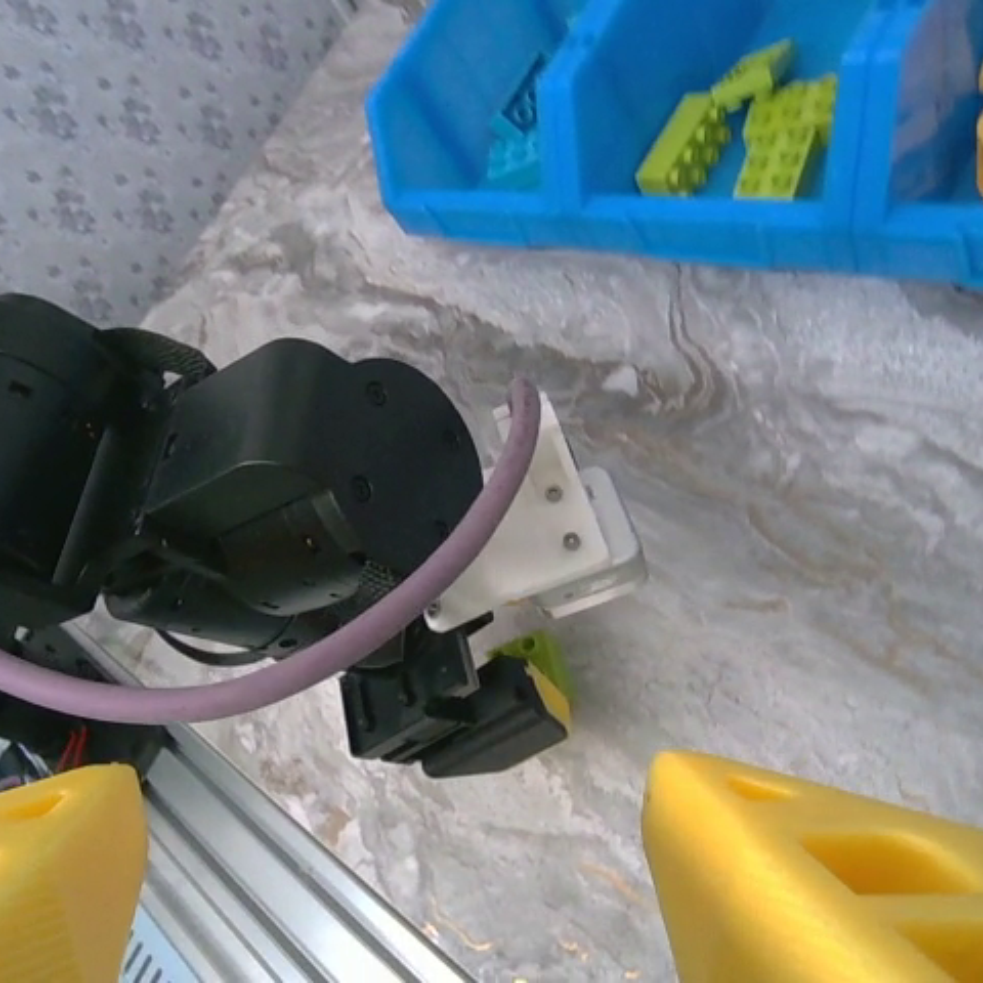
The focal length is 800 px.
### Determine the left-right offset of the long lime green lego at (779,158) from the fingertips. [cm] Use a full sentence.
In the left-right direction, the long lime green lego at (779,158) is displaced from the claw by 20.9 centimeters to the right.

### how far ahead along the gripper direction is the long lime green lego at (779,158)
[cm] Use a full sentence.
The approach-axis offset between the TCP and the long lime green lego at (779,158) is 38.3 centimeters.

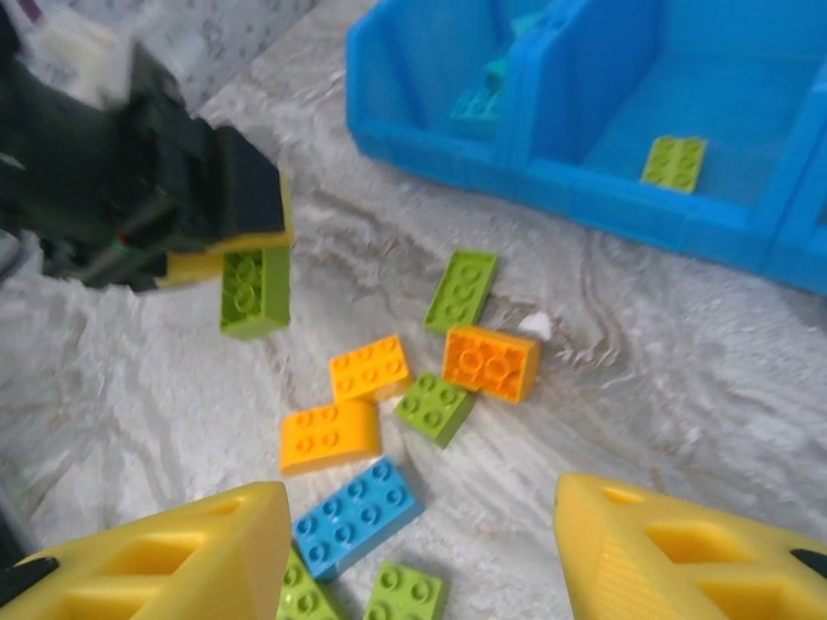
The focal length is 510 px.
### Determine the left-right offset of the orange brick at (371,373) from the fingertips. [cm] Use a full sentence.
In the left-right direction, the orange brick at (371,373) is displaced from the claw by 2.7 centimeters to the left.

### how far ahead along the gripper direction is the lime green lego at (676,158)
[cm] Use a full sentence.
The approach-axis offset between the TCP and the lime green lego at (676,158) is 26.9 centimeters.

